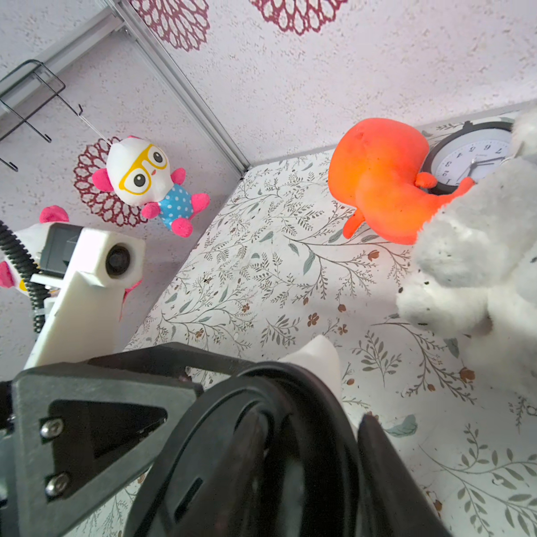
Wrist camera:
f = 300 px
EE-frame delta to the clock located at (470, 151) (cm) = right: 18, up: 4, forward: 30
